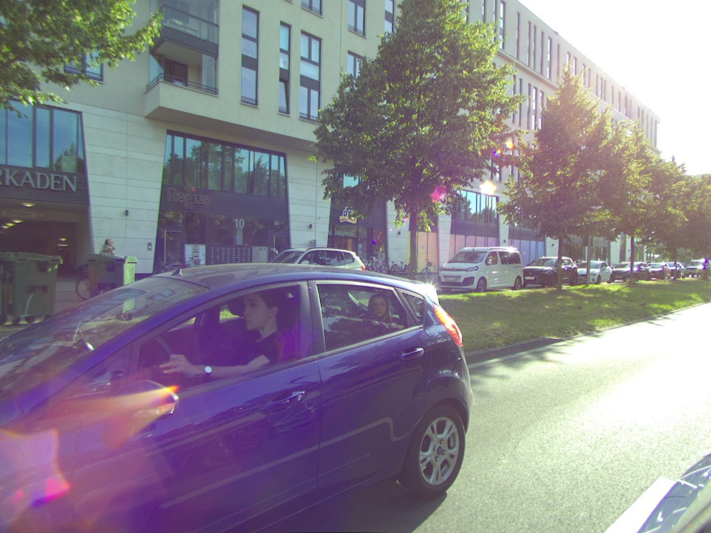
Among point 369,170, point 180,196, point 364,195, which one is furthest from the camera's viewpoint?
point 180,196

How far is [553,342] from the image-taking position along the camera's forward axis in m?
8.69

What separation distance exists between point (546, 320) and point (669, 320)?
4352 millimetres

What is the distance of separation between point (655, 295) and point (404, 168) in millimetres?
14433

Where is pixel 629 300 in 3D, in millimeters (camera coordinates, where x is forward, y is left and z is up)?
(16942, -10231, -1216)

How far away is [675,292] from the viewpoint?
69.6ft

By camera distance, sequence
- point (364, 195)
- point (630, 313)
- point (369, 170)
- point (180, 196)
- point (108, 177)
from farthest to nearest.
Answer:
point (180, 196) > point (108, 177) > point (630, 313) > point (364, 195) > point (369, 170)

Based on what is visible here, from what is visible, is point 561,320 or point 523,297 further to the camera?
point 523,297

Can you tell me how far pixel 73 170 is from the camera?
59.2 feet

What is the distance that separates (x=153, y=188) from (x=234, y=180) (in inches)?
168

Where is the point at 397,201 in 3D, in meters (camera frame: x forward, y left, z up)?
(11.63, -1.10, 1.64)

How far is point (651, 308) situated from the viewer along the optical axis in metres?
14.8

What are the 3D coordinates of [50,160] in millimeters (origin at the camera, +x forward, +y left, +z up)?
(17386, 12391, 4166)

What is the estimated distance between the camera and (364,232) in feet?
99.7

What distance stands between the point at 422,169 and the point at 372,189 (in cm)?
157

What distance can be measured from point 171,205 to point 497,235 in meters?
30.1

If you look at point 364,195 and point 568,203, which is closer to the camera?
point 364,195

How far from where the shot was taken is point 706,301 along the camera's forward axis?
60.2 ft

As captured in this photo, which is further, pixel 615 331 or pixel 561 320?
pixel 561 320

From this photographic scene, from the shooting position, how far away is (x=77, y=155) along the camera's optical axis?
1805 centimetres

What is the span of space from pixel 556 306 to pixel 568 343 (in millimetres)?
5603

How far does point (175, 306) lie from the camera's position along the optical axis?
96.9 inches

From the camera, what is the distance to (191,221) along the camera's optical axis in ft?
70.5
